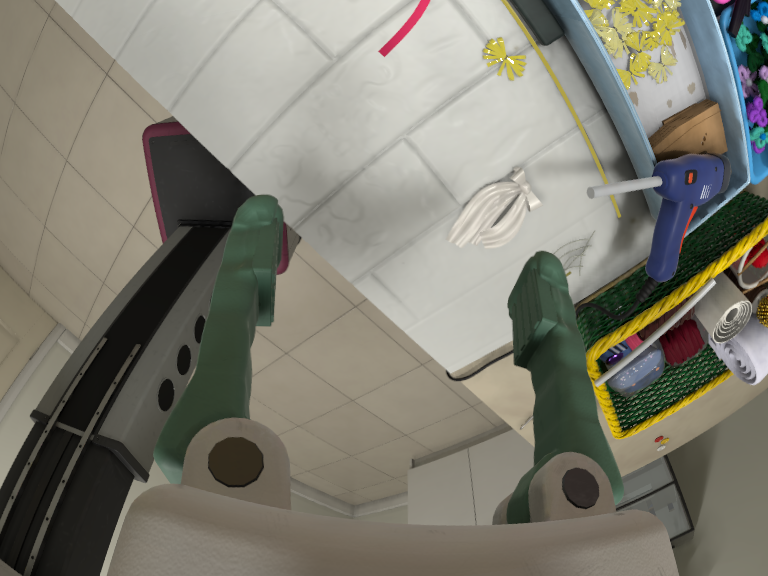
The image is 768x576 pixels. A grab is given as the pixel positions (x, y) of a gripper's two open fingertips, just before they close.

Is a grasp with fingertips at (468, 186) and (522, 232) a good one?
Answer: Yes

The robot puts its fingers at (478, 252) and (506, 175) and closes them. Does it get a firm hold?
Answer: No

